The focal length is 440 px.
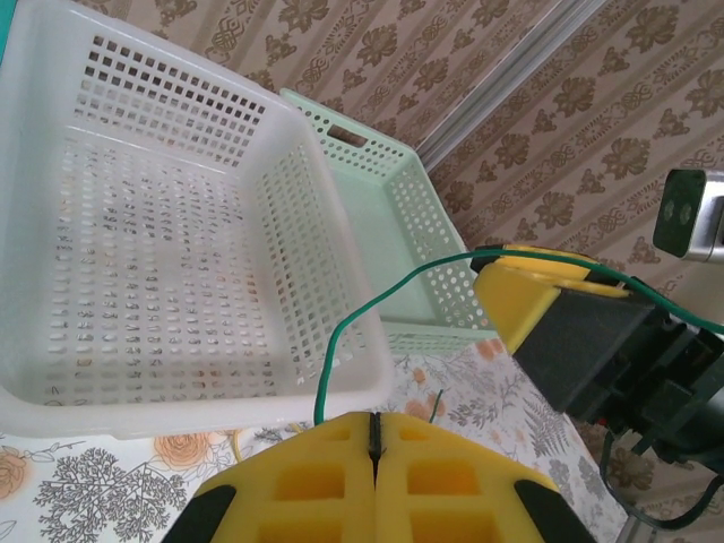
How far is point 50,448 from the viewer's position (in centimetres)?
26.9

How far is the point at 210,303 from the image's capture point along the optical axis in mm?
398

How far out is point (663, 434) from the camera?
0.603 feet

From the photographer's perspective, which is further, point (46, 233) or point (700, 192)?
point (46, 233)

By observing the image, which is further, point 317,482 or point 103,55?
point 103,55

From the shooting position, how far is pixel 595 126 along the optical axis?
2.385 ft

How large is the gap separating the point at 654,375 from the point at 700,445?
0.168 feet

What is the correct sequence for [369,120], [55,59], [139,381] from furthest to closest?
[369,120]
[55,59]
[139,381]

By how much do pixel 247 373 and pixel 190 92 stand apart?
0.934 ft

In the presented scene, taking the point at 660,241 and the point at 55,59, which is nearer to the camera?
the point at 660,241

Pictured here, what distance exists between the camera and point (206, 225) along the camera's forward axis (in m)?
0.445

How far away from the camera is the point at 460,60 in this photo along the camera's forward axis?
0.749m

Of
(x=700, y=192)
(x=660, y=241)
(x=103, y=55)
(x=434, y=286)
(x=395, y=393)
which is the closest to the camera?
(x=700, y=192)

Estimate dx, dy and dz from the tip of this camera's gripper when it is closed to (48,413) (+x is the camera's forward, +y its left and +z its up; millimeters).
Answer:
(97, 141, -27)

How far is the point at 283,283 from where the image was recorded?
1.436ft

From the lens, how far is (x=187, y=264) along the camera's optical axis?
404 millimetres

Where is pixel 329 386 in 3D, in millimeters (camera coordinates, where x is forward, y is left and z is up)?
(361, 30, -93)

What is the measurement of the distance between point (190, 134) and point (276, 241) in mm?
146

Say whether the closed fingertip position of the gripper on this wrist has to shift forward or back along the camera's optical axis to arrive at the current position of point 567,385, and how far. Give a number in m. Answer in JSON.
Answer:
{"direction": "forward", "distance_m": 0.093}

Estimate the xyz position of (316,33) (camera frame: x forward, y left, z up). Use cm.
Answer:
(58.1, 6.6, 31.7)

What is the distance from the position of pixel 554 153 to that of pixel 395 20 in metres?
0.359

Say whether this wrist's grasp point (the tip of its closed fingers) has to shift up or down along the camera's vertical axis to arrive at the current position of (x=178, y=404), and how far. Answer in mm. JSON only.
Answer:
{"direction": "down", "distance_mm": 35}

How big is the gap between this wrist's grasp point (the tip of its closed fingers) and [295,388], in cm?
31.7

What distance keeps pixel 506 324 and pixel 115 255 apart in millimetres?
322

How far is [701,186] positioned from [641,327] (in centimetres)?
7.1

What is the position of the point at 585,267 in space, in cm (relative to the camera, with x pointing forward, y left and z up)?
(24.0, -12.0, 0.3)

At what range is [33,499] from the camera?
0.252m
